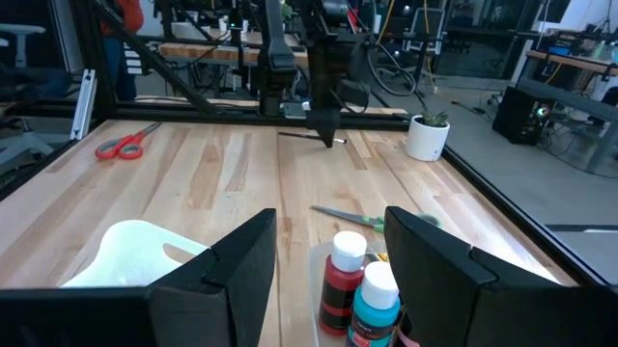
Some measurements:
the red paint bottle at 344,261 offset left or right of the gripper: Right by 1.7 centimetres.
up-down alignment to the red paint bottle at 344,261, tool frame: Down by 9.5 centimetres.
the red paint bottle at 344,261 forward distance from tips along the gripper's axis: 10.7 centimetres.
